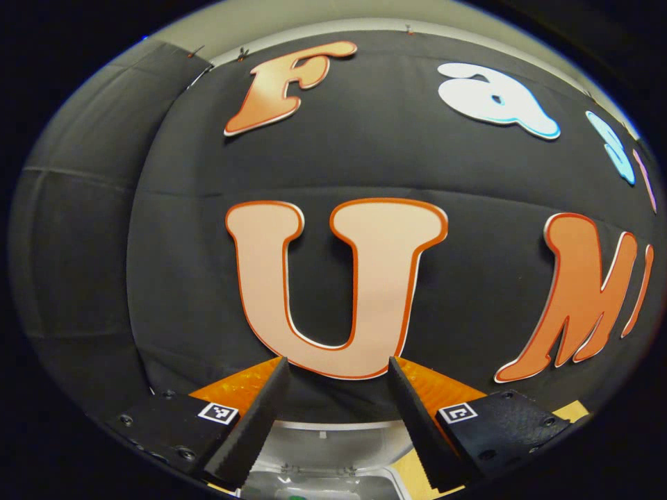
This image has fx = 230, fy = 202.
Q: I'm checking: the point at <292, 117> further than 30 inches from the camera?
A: no
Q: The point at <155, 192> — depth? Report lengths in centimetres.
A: 40.7 centimetres
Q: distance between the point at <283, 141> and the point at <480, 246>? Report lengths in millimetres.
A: 395 millimetres
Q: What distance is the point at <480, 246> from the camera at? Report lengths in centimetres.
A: 26.3 centimetres
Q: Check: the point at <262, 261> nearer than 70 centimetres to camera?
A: yes
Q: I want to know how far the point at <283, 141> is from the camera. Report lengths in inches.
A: 14.6 inches
